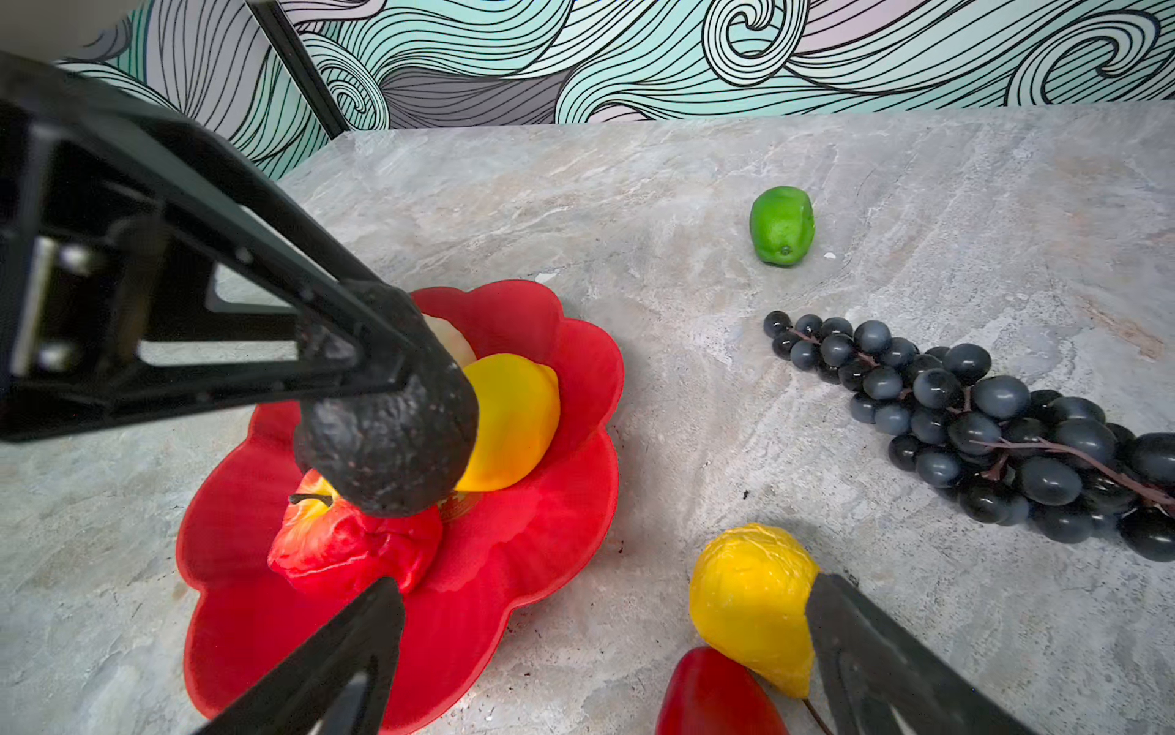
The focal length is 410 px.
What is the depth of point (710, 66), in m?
0.517
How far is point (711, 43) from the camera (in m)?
0.502
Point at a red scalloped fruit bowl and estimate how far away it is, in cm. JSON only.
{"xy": [524, 534], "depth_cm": 23.6}
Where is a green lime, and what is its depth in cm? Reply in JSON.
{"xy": [781, 210], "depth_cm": 31.5}
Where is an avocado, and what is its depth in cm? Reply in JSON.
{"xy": [389, 445], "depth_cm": 13.1}
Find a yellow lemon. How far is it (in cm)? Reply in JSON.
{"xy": [516, 386], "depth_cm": 23.9}
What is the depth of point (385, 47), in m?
0.647
